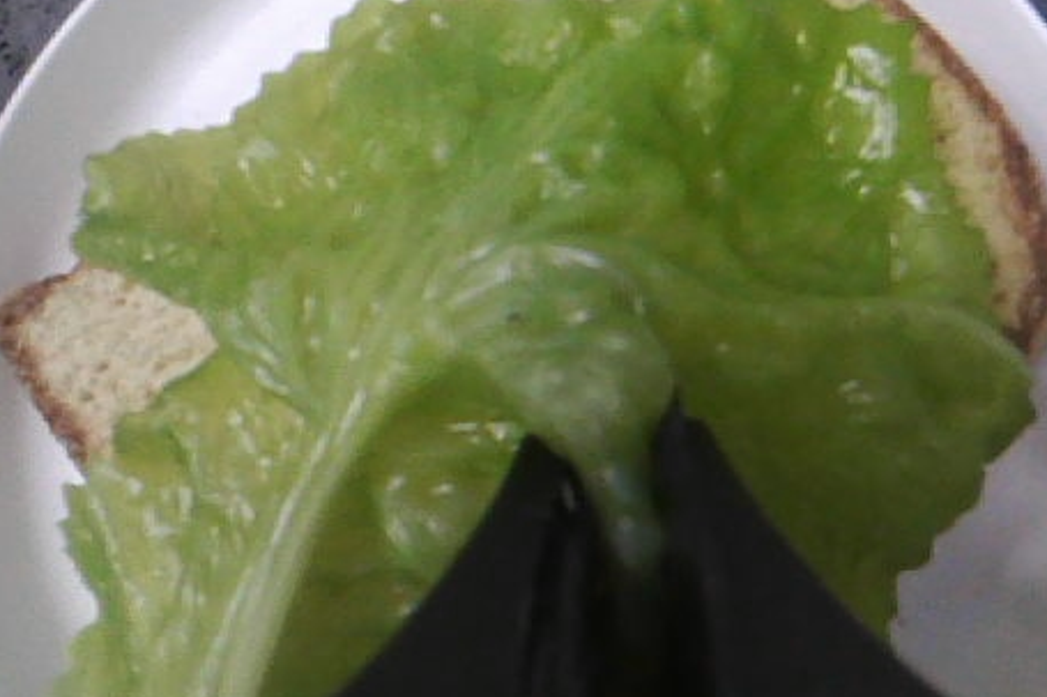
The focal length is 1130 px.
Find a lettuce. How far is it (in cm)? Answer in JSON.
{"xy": [495, 221], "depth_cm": 12.3}
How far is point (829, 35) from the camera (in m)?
0.15
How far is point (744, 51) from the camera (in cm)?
14.3
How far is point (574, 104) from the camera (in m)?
0.13
